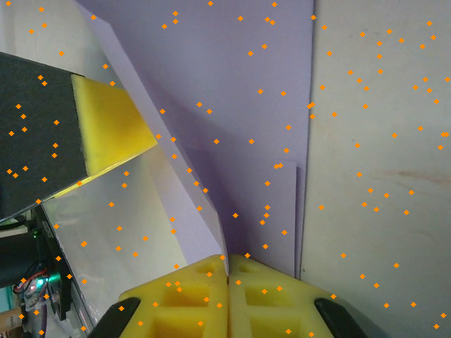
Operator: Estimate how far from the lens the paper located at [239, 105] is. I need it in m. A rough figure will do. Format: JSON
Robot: {"result_m": 0.09}
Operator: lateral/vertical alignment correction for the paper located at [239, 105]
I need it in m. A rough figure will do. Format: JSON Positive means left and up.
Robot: {"left_m": 0.00, "up_m": 0.05}
